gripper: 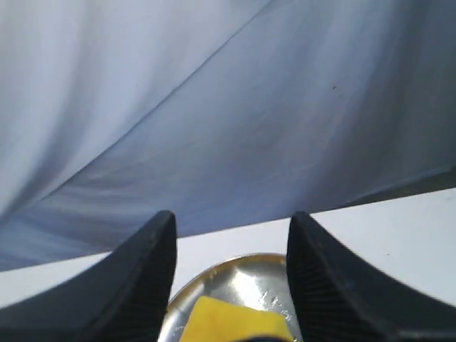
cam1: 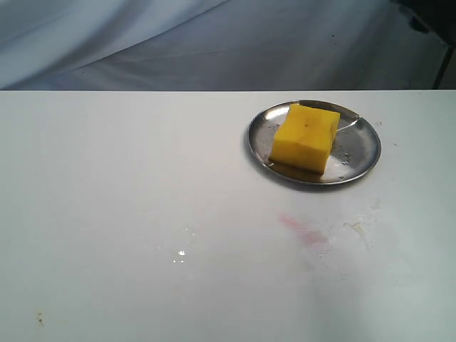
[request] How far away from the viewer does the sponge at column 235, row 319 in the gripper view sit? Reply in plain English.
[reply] The picture puts the sponge at column 235, row 319 in the gripper view at a depth of 362mm.
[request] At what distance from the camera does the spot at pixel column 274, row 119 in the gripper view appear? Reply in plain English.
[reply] Looking through the camera, the spot at pixel column 274, row 119 in the gripper view is about 1034mm away.
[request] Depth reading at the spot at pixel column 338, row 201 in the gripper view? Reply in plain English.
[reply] Looking through the camera, the spot at pixel column 338, row 201 in the gripper view is about 1238mm away.
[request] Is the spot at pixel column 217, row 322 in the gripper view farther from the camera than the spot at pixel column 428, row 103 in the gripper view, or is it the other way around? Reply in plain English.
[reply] When the spot at pixel column 217, row 322 in the gripper view and the spot at pixel column 428, row 103 in the gripper view are compared by camera distance, the farther is the spot at pixel column 428, row 103 in the gripper view.
